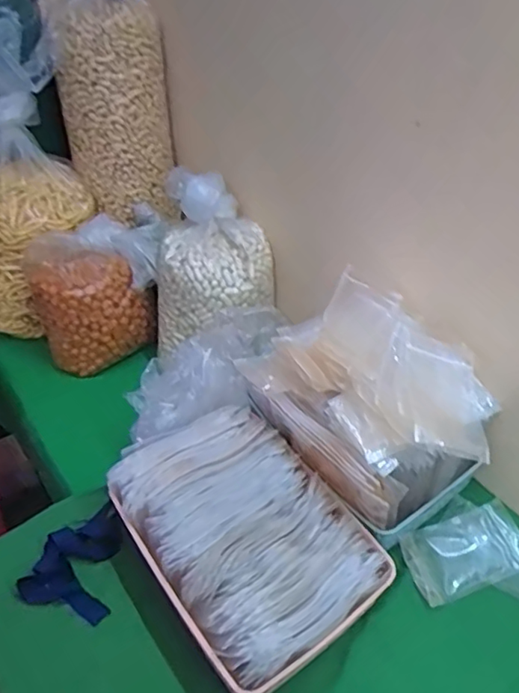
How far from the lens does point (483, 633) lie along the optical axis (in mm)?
672

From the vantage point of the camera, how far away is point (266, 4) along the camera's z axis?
1.003 m

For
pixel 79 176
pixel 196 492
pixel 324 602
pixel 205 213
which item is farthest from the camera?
pixel 79 176

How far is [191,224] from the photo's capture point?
1.053 metres

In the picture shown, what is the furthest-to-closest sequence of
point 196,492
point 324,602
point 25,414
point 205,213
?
point 25,414 → point 205,213 → point 196,492 → point 324,602

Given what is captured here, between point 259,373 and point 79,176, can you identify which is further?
point 79,176

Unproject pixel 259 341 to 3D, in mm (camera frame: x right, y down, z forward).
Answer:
(2, -8, 997)

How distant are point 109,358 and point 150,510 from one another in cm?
50.3

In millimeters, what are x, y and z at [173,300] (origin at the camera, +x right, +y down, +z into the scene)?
(-150, -82, 1044)

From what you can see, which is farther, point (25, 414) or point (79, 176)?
point (25, 414)

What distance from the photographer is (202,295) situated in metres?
1.010

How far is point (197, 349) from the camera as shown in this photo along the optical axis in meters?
0.888

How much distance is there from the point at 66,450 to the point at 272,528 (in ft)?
3.751

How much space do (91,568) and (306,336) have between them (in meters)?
0.399

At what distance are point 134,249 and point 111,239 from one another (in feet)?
0.145

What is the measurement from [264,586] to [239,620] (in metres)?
0.045

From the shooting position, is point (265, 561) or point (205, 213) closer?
point (265, 561)

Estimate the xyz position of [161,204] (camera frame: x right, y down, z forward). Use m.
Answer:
(-0.205, -0.301, 1.249)

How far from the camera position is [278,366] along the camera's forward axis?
75.6 centimetres

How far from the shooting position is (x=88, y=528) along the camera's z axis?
787 mm

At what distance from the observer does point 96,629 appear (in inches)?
27.97

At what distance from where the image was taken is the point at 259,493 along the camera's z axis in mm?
718

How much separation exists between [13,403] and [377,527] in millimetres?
1177
